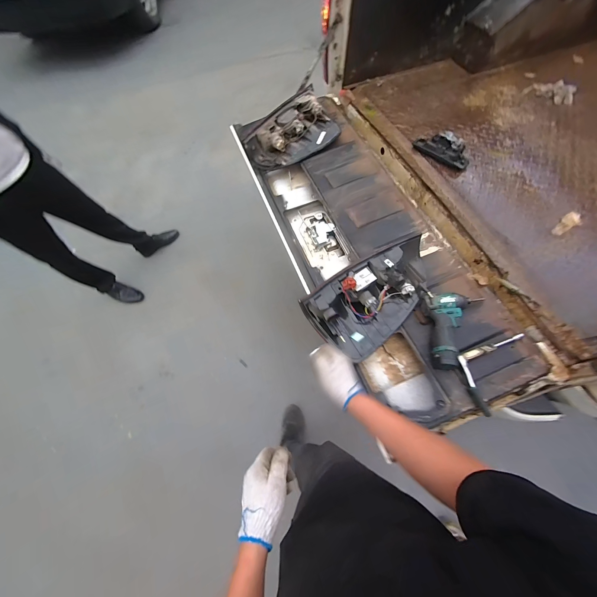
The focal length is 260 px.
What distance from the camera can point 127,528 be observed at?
120.6 centimetres

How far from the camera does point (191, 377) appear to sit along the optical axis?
1429 millimetres

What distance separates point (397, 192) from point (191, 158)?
7.075 ft

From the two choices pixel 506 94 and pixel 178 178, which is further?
pixel 178 178

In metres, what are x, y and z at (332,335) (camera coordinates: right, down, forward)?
(0.093, 0.102, 0.722)

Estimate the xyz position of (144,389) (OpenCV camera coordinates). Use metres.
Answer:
(-0.806, 0.477, 1.380)

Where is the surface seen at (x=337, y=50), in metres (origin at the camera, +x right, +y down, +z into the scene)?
(0.162, -1.037, 1.099)

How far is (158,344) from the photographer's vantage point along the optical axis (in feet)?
4.671

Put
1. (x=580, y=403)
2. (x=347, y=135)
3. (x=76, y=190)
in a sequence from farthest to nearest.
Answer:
(x=76, y=190) → (x=347, y=135) → (x=580, y=403)

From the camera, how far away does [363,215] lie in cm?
94.9

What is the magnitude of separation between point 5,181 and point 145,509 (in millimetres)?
1504

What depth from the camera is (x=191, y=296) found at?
67.78 inches

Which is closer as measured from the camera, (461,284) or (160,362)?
(461,284)

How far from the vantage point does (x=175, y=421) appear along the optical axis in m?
1.376

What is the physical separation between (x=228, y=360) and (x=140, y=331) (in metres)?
0.520

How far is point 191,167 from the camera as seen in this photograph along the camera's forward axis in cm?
238.9

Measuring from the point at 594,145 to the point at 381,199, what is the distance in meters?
0.847

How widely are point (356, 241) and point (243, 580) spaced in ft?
2.728

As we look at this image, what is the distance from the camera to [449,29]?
1174 mm

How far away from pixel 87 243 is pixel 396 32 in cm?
176.8

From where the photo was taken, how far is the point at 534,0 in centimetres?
104.7

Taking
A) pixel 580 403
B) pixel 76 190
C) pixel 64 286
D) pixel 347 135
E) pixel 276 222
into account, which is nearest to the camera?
pixel 580 403
